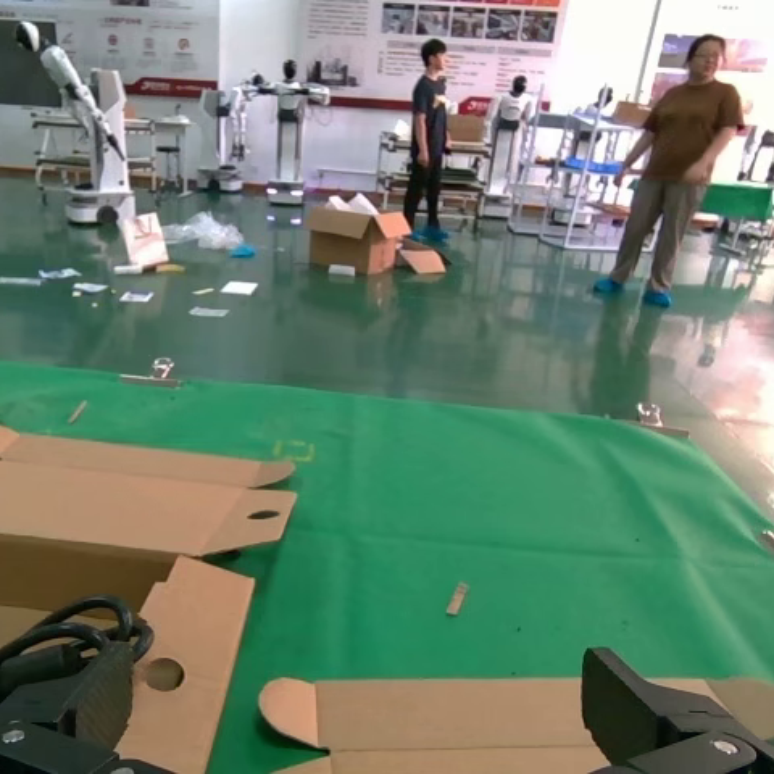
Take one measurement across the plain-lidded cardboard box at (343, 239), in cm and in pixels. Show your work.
Real size ≈ 57.5 cm
Edges: (311, 237), (396, 244)
Size in the image = √((396 - 311)² + (244 - 237)²) = 85 px
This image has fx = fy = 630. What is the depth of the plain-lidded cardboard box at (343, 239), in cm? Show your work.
Distance from the camera = focal length × real size / size in the image = 630 × 57.5 / 85 = 426.2 cm
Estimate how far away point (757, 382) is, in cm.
294.3
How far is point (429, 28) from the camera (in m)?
5.393
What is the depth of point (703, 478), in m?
0.616
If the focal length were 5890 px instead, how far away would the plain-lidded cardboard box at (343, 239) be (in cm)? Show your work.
Distance from the camera = focal length × real size / size in the image = 5890 × 57.5 / 85 = 3984.4 cm
